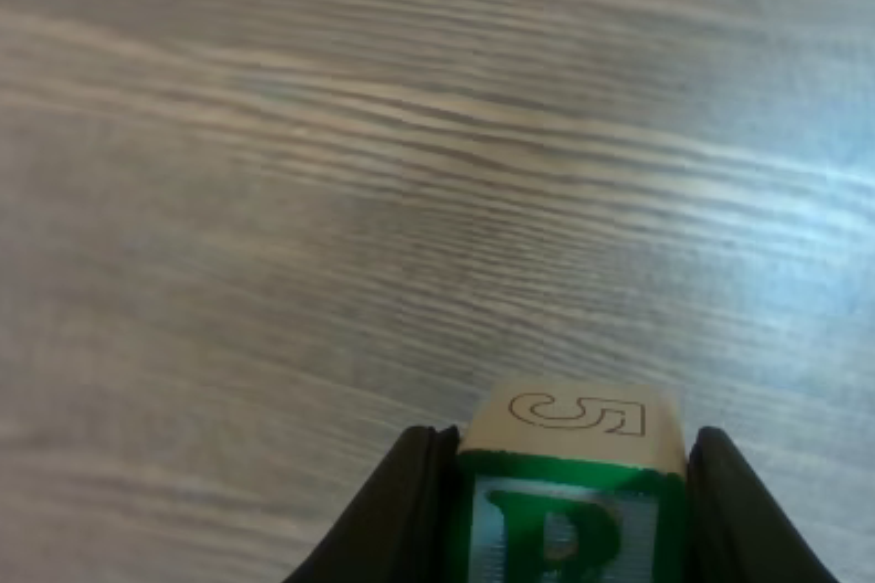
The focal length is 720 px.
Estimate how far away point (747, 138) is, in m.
0.24
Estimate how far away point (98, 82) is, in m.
0.28
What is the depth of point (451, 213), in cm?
25.8
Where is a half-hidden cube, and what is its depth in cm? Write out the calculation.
Location: (571, 506)
Edge pixels: (460, 496), (683, 496)
Size in pixels = 683 - 460 = 223 px
Actual size ≈ 2.7 cm
Depth = focal length · actual size / size in pixels = 720 · 2.7 / 223 = 8.7 cm
